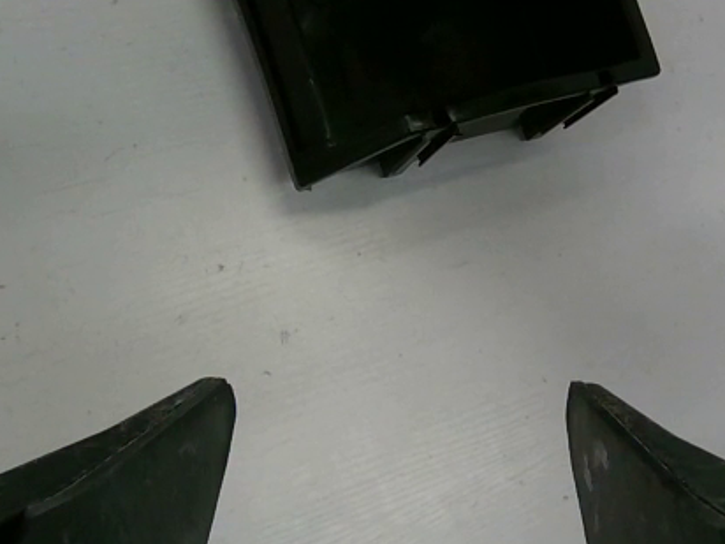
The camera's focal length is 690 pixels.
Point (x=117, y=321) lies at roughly 325 mm from the camera.
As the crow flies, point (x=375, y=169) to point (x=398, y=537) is 190 mm.
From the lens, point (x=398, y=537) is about 338 mm away.
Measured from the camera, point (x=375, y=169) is 370 mm away.
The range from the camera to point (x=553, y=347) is 378 mm.
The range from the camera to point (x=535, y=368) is 373 mm.
